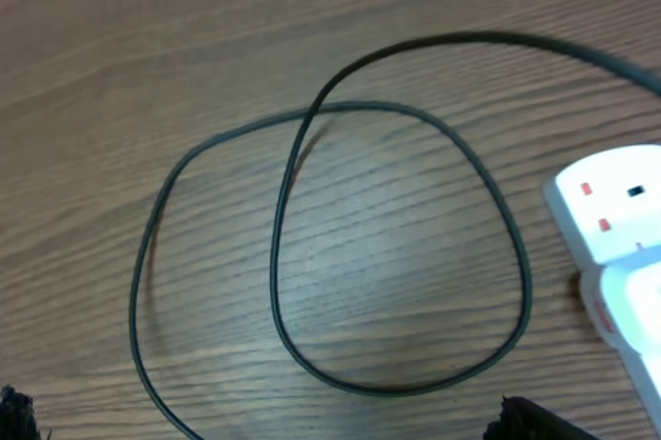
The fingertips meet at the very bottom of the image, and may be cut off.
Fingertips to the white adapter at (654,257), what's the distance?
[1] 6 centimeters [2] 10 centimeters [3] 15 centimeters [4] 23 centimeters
[4] 23 centimeters
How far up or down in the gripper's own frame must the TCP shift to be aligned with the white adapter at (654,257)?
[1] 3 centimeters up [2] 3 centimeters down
[2] 3 centimeters down
